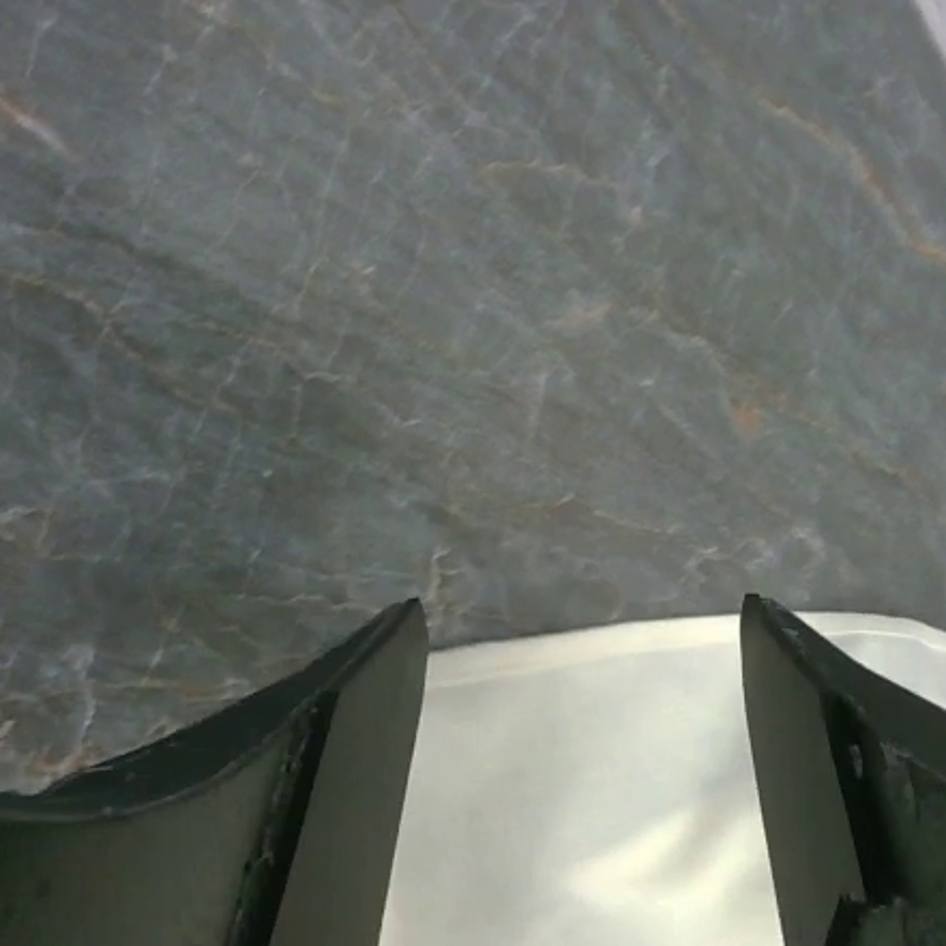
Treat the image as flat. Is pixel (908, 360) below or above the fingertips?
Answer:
above
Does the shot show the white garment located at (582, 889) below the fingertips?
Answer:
yes
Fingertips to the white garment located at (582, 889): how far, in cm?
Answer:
13.6
